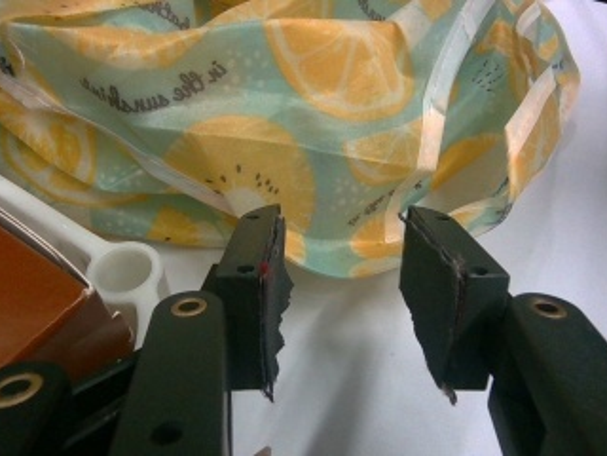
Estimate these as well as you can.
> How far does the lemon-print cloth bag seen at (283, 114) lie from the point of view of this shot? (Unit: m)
Its depth is about 0.103 m.
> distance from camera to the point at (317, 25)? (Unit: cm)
It's 10.2 cm away.
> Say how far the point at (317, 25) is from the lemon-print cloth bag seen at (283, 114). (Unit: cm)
About 2.4 cm, straight-line.
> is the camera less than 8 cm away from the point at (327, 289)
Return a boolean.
False
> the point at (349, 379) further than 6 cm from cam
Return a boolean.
True
